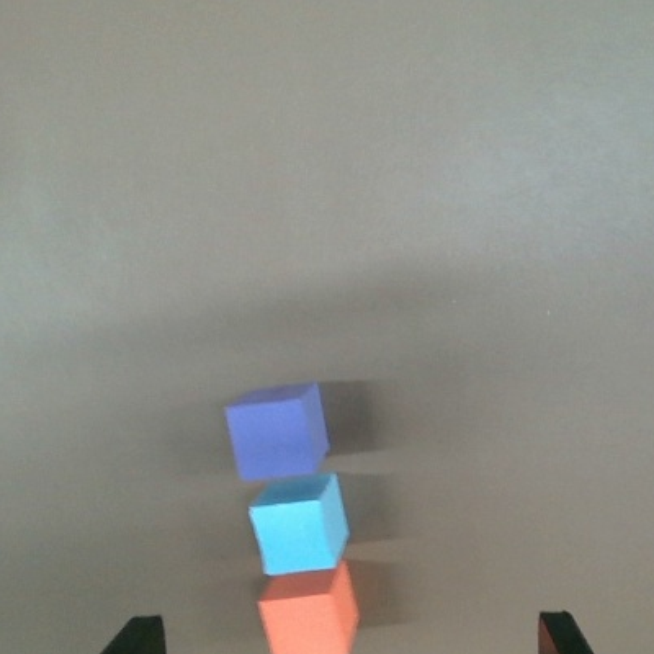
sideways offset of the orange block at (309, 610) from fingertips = Left by 6 centimeters.
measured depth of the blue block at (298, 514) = 51 centimeters.
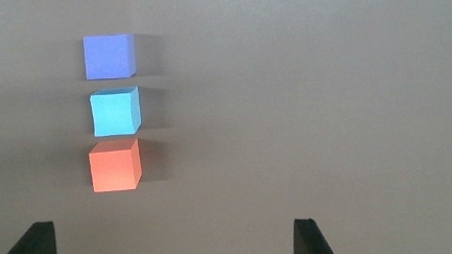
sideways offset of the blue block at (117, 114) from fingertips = Left by 11 centimeters.
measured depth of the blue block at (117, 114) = 58 centimeters.
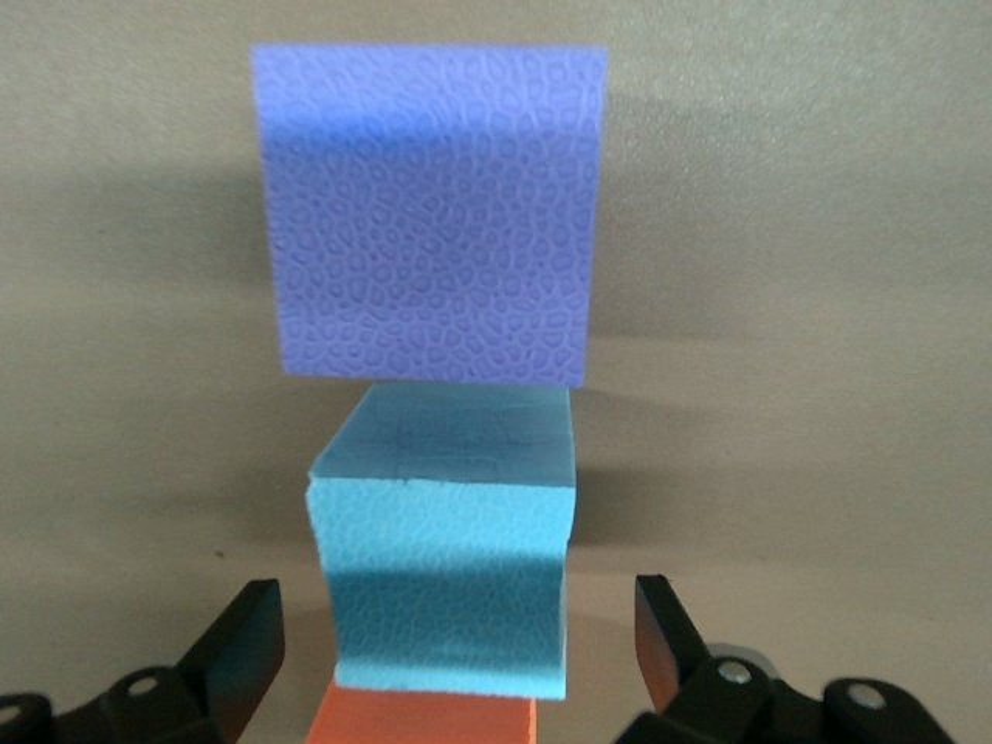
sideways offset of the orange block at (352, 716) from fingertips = Left by 3 centimeters.
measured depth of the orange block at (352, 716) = 17 centimeters.
